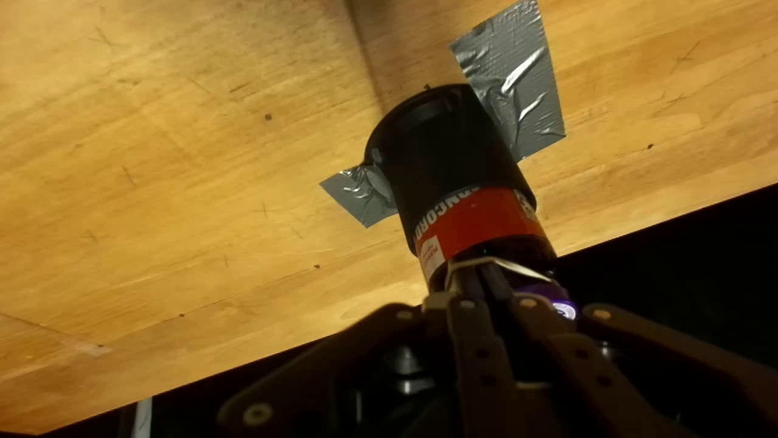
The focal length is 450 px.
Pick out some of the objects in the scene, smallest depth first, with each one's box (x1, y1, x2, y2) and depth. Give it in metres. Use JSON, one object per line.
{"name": "silver duct tape", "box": [450, 0, 565, 161], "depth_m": 0.254}
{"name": "black cylindrical holder", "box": [365, 85, 536, 255], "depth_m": 0.254}
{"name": "silver duct tape", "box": [320, 164, 398, 228], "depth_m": 0.326}

